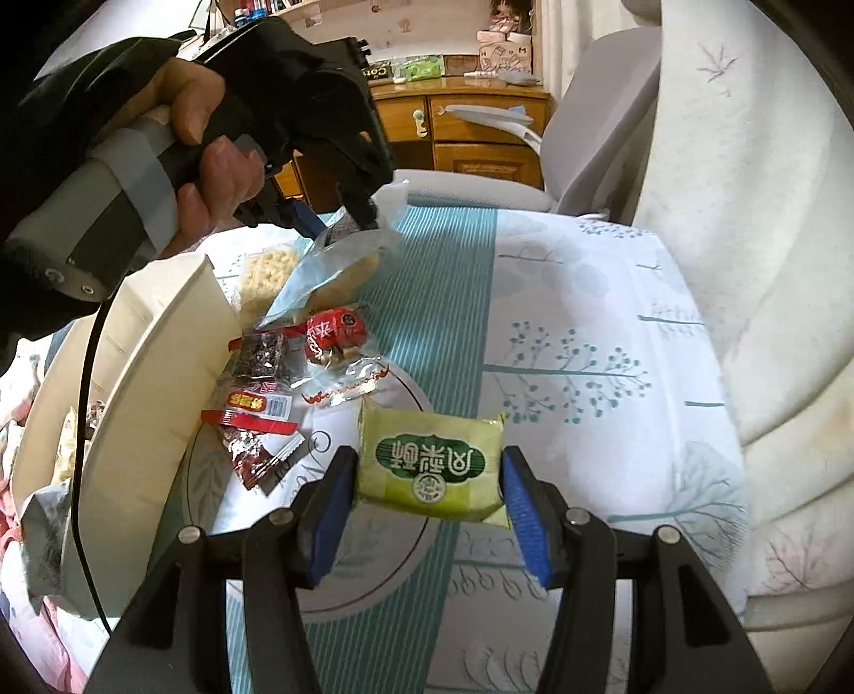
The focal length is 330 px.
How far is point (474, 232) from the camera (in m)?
0.32
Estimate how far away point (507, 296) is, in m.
0.26
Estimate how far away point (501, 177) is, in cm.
88.0
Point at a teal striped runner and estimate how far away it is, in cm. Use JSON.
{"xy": [428, 314], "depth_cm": 25.7}
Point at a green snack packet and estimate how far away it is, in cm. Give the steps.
Position in the image: (425, 463)
Edge pixels: (360, 450), (498, 473)
Apparent size = sqrt((498 - 360)**2 + (473 - 450)**2) = 140 px
Actual size ~ 4.9 cm
Depth = focal length * actual size / apparent size = 330 * 4.9 / 140 = 11.6 cm
